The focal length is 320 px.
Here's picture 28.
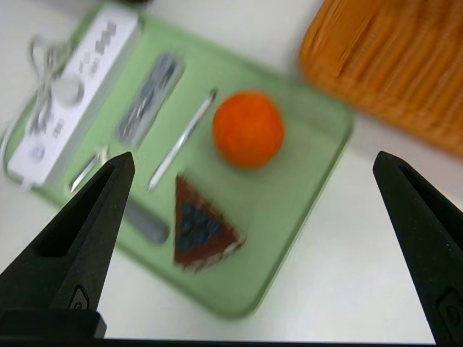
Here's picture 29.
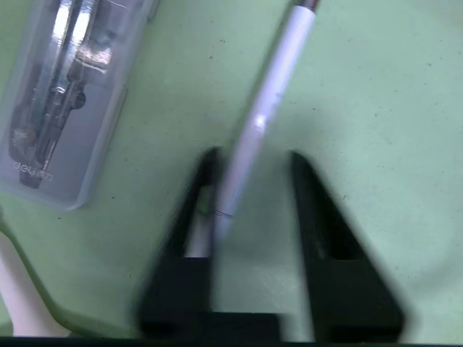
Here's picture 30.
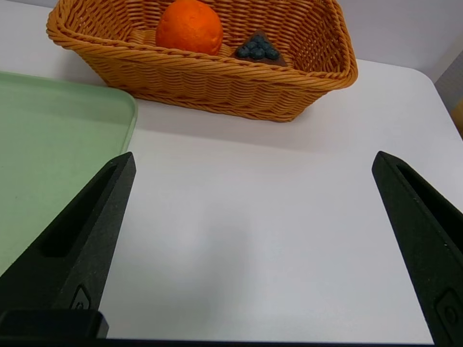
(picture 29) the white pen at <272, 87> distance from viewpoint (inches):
4.6
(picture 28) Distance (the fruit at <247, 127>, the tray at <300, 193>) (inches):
4.0
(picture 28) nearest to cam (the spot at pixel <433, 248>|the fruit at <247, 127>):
spot at pixel <433, 248>
